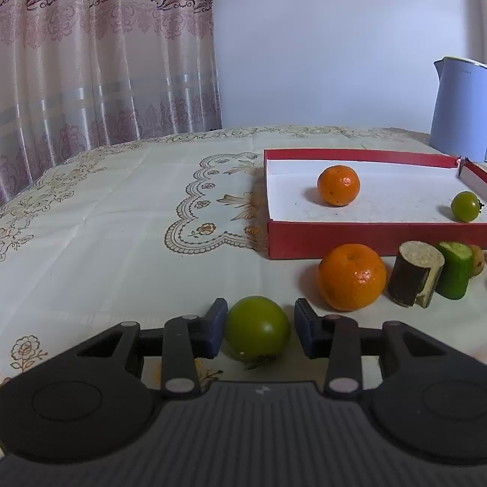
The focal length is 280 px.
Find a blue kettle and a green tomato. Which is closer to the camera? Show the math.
Blue kettle: at (462, 130), depth ≈ 45.6 cm
Green tomato: at (256, 325), depth ≈ 12.6 cm
Depths: 12.6 < 45.6
Closer: green tomato
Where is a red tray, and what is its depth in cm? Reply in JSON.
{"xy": [406, 195], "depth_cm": 30.8}
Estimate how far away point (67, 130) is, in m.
0.651
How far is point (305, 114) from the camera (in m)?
1.161
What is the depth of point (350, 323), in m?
0.098
